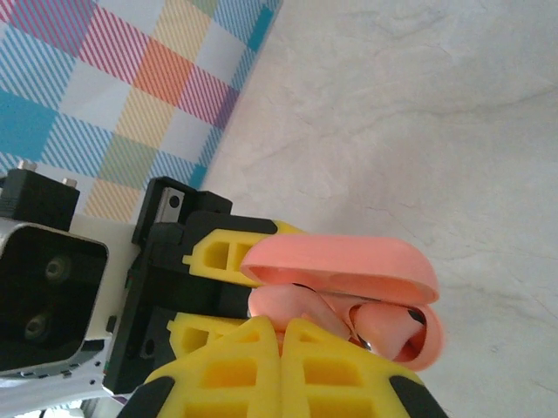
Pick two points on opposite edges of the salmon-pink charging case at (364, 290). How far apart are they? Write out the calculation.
Physical size ~ 5.6 cm
Endpoints: (249, 250), (436, 315)
Apparent size = sqrt((436 - 249)**2 + (315 - 250)**2) = 198 px
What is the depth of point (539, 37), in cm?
31.8
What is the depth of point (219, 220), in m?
0.135
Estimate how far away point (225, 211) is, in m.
0.181
